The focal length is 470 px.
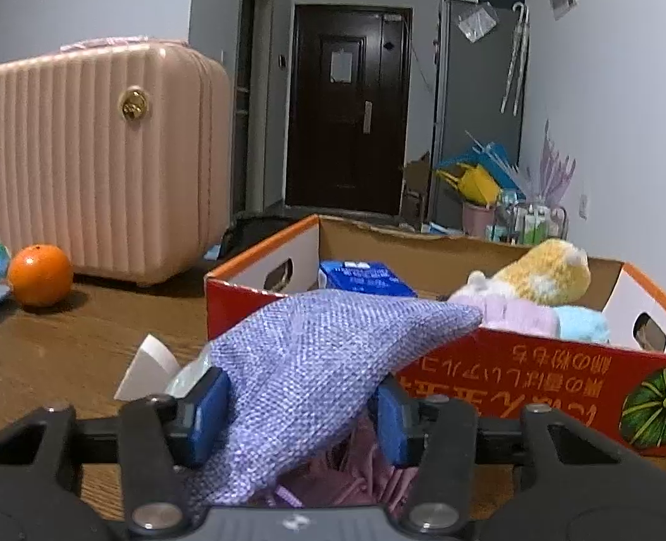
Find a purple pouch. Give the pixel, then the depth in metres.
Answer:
(329, 354), 0.129 metres

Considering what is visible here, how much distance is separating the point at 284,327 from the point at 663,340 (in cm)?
31.5

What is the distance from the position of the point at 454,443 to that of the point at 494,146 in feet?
8.447

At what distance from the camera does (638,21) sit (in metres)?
1.083

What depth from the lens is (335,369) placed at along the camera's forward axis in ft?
0.415

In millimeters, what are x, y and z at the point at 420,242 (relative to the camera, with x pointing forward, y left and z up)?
(468, -88, 28)

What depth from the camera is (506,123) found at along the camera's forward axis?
2.740m

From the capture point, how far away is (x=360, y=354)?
13.0cm

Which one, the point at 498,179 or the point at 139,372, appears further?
the point at 498,179

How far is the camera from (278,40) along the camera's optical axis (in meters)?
4.023

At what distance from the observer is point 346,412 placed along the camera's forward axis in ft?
0.400

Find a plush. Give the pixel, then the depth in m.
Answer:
(542, 275), 0.350 m

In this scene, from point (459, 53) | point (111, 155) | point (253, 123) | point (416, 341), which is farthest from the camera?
point (253, 123)

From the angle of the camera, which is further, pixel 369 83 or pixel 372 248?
pixel 369 83

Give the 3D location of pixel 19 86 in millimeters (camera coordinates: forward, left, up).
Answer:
(380, 319, 191)

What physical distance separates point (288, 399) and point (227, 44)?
3391 mm

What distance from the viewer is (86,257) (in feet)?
1.398

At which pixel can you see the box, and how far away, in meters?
(537, 379), 0.239 meters

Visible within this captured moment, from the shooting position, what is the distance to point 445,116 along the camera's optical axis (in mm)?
2785

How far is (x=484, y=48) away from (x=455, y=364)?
9.519ft
